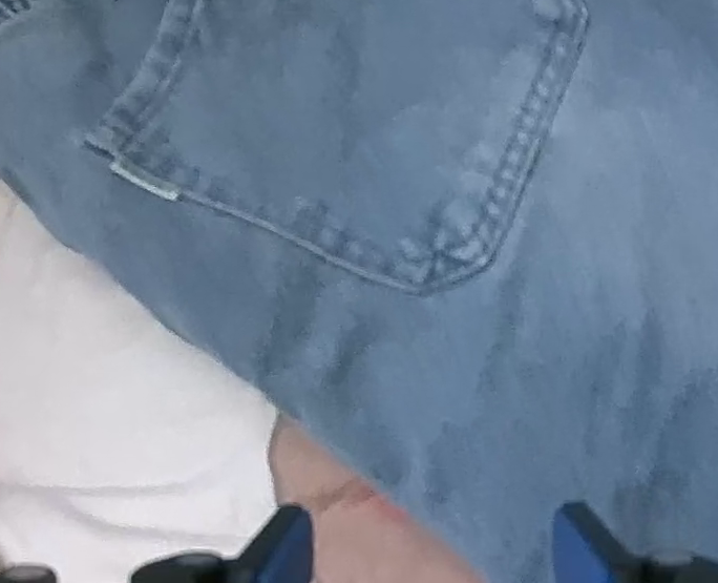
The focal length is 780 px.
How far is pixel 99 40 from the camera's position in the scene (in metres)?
0.284

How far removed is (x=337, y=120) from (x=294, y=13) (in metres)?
0.046

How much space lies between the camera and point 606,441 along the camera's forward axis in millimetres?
236

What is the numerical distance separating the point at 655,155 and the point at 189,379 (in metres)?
0.189

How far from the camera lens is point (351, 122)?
0.273 meters

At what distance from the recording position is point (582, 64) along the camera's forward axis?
263 mm

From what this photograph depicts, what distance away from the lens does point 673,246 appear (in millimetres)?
247

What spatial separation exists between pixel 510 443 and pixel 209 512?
0.115 meters

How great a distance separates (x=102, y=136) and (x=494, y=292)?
0.154 metres

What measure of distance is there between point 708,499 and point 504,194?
0.122 metres

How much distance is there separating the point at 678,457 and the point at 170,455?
18.3 centimetres

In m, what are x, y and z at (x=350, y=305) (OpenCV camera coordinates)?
(-0.003, 0.005, 0.261)

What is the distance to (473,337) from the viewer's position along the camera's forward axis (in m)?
0.252

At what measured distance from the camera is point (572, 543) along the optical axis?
11.9 centimetres

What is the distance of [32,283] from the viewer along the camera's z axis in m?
0.321

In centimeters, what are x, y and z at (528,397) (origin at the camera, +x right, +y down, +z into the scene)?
(5.4, 3.4, 24.3)

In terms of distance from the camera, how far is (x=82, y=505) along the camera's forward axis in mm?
291

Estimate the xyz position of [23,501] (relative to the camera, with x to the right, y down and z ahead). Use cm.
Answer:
(-14.1, 8.5, 29.5)
